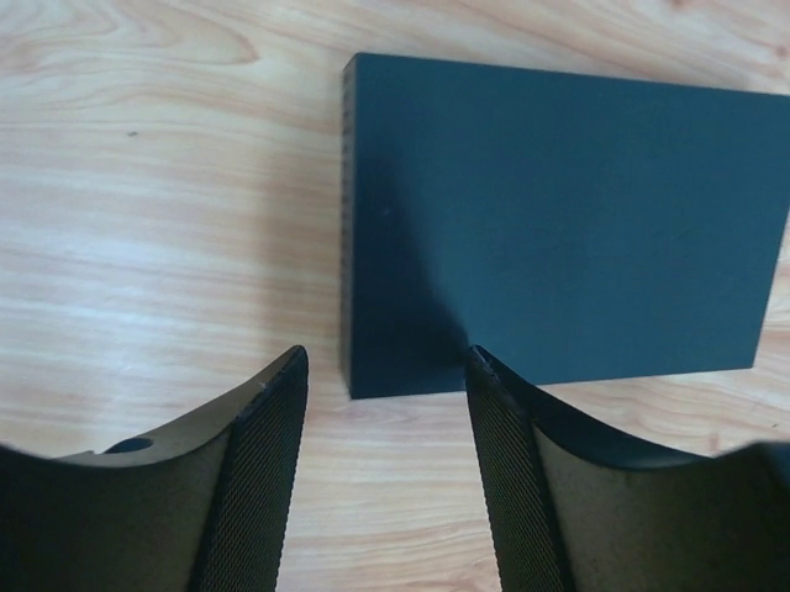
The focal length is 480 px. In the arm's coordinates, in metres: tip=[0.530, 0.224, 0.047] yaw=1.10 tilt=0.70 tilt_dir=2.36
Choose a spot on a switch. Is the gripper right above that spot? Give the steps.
Switch: at (557, 210)
Where the gripper would land: (386, 359)
Offset right in the picture ≈ 0.055 m
Offset up in the picture ≈ 0.045 m
Picture right, in the arm's axes = (cos(yaw), sin(yaw)) = (cos(1.10), sin(1.10)) = (0.454, 0.891)
Picture up, in the arm's axes = (-sin(yaw), cos(yaw)) = (-0.891, 0.454)
Move = offset right * picture right + offset up * picture up = 0.055 * (0.454, 0.891) + 0.045 * (-0.891, 0.454) = (-0.015, 0.069) m
Goal = tip + move = (0.530, 0.224) + (-0.015, 0.069) = (0.515, 0.293) m
Length of the move = sqrt((-0.015)^2 + 0.069^2) = 0.071 m
Lined up (within 0.02 m)? 0.071 >= 0.02, so no
